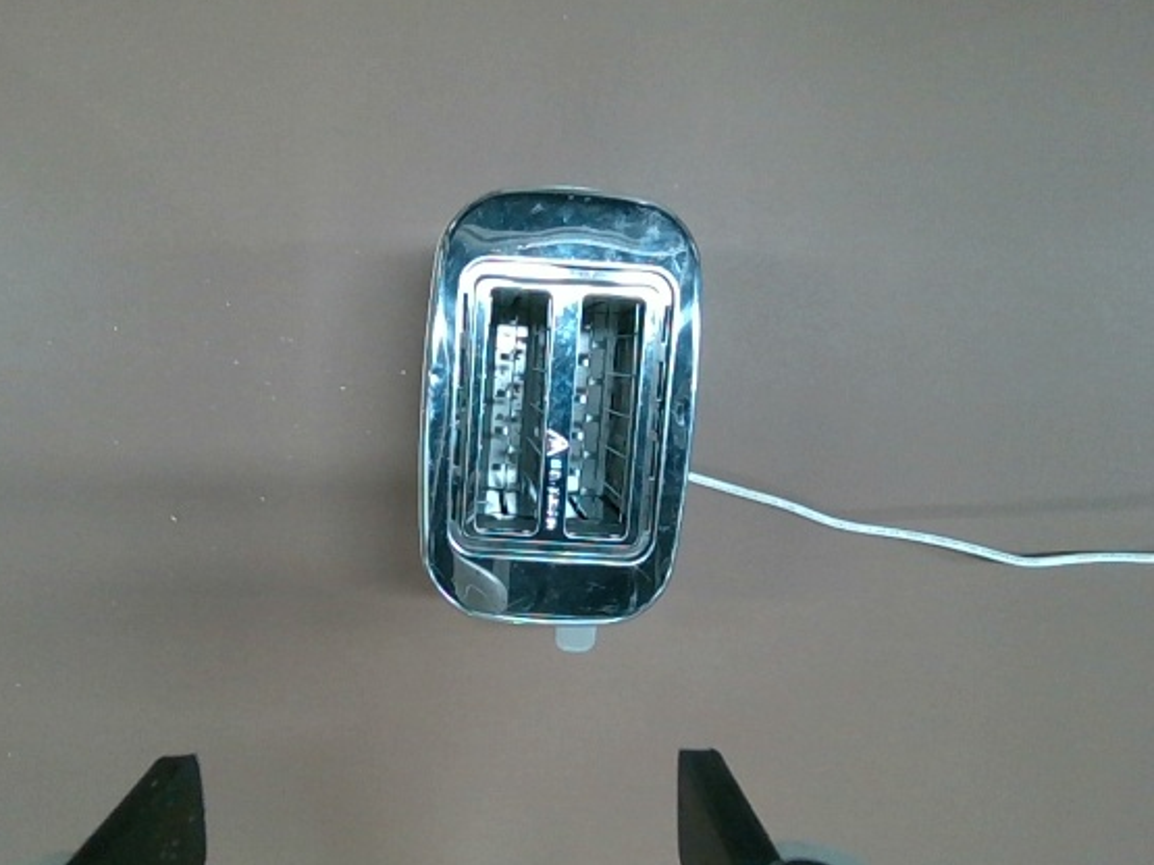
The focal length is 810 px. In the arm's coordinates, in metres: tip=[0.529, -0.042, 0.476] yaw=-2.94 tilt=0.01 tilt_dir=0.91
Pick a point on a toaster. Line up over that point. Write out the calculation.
Toaster: at (554, 458)
Going straight down, the gripper lands at: (473, 509)
Gap right in the image ≈ 0.047 m
Gap up in the image ≈ 0.031 m
Image right, in the arm's axes = (cos(yaw), sin(yaw)) = (cos(-2.94), sin(-2.94)) = (-0.980, -0.200)
Image up, in the arm's axes = (-sin(yaw), cos(yaw)) = (0.200, -0.980)
Move = gap right × image right + gap up × image up = 0.047 × (-0.980, -0.200) + 0.031 × (0.200, -0.980) = (-0.040, -0.040) m
Target = tip + move = (0.529, -0.042) + (-0.040, -0.040) = (0.489, -0.082) m
Length of the move = √((-0.040)² + (-0.040)²) = 0.057 m
Lined up to begin with (within 0.02 m)? 0.057 ≥ 0.02, so no
